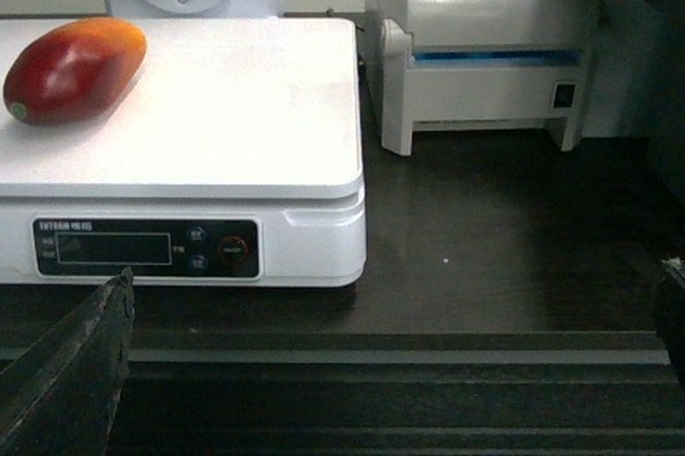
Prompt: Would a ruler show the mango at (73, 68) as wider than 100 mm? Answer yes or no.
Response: No

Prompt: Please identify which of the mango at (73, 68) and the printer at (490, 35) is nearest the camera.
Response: The mango

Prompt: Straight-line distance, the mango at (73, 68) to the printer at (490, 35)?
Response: ~30.5 cm

